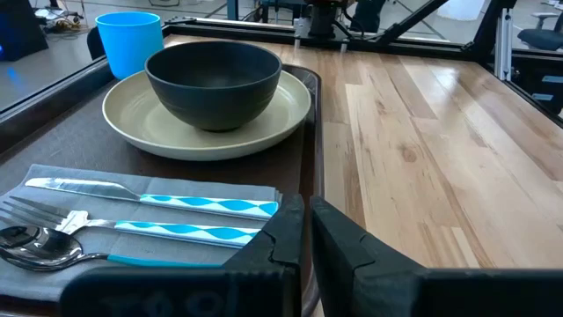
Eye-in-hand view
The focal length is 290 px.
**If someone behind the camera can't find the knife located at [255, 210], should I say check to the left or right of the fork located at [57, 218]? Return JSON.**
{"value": "right"}

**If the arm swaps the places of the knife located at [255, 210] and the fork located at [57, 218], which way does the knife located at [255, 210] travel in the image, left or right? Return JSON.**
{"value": "left"}

